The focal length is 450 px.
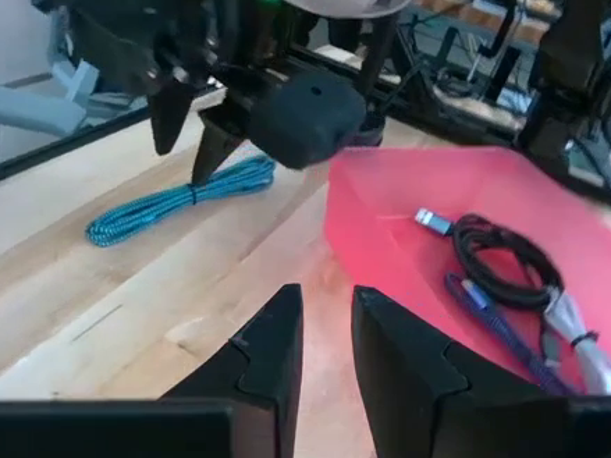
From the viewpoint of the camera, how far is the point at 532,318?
1.101 ft

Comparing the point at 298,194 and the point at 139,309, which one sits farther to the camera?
the point at 298,194

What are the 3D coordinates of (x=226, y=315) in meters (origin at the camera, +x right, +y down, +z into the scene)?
(-0.050, 0.054, 0.281)

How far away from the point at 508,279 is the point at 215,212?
0.239 metres

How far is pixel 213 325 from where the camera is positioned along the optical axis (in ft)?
0.897

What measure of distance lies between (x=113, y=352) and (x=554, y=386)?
10.38 inches

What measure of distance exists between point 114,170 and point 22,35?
2.062 meters

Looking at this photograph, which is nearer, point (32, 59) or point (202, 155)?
point (202, 155)

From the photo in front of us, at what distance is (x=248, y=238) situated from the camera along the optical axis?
0.342 metres

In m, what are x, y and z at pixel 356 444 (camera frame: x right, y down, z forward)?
(0.026, 0.111, 0.234)

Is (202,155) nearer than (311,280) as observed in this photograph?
Yes

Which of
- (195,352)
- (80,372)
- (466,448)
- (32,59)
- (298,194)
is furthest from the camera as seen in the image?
(32,59)

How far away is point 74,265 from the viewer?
0.284m

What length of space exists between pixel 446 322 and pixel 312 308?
0.098 meters

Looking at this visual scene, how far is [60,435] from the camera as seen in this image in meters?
0.033

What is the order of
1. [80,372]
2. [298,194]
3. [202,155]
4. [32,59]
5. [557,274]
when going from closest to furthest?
[80,372], [202,155], [557,274], [298,194], [32,59]

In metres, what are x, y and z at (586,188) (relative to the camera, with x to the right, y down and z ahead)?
(0.311, -0.045, 0.510)

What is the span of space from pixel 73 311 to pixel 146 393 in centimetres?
7.0

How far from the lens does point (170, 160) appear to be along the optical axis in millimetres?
399

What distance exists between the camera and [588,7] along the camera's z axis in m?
0.418

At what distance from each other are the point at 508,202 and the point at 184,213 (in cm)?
27.9

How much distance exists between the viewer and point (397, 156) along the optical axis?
1.193 ft

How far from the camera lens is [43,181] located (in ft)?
1.113
